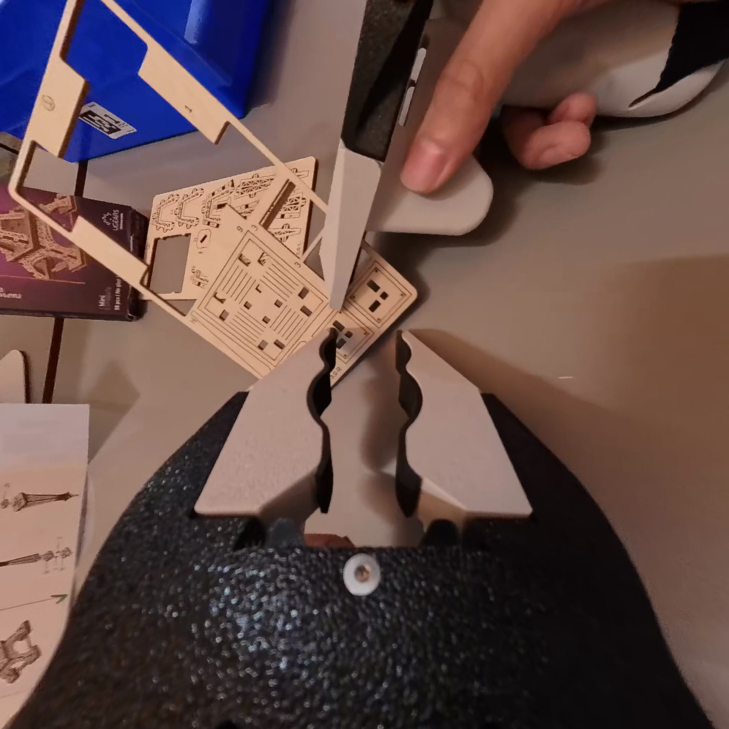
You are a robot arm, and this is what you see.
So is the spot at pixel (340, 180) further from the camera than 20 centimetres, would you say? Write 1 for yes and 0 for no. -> 0
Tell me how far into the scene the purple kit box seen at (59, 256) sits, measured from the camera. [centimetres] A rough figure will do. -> 23 centimetres.
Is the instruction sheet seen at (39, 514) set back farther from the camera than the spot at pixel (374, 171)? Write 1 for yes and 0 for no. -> 1
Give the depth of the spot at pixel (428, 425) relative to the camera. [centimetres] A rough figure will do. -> 8 centimetres.
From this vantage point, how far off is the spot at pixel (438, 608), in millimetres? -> 46 millimetres.
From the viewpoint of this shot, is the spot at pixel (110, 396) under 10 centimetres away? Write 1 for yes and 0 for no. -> 0
